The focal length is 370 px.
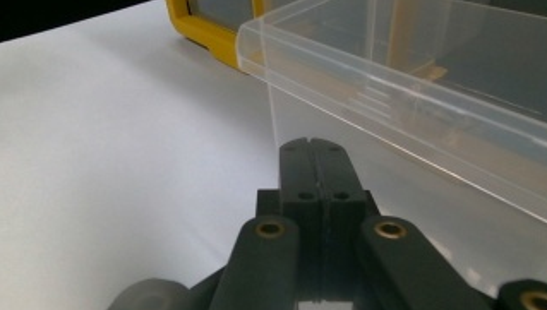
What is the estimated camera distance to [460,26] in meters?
0.175

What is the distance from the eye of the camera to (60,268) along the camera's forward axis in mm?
179

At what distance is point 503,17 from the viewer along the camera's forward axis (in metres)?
0.159

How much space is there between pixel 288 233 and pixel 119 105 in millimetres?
258

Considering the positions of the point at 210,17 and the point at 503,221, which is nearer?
the point at 503,221

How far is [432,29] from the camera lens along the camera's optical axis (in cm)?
18.5

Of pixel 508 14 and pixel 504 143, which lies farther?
pixel 508 14

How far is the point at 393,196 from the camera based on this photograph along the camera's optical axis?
0.656 feet

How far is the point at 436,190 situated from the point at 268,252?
16.1cm

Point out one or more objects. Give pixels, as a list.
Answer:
- clear drawer (463, 113)

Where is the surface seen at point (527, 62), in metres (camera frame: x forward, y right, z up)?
(0.161, 0.112, 0.041)

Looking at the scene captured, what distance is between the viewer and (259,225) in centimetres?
7.5

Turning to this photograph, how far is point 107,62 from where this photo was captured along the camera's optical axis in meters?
0.356

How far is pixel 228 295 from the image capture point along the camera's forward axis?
0.057 metres

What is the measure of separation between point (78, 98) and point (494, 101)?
29.8cm

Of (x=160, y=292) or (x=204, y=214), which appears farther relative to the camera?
(x=204, y=214)

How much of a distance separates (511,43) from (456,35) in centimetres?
2.5

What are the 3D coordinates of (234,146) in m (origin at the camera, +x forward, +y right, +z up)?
(0.243, -0.026, 0.006)
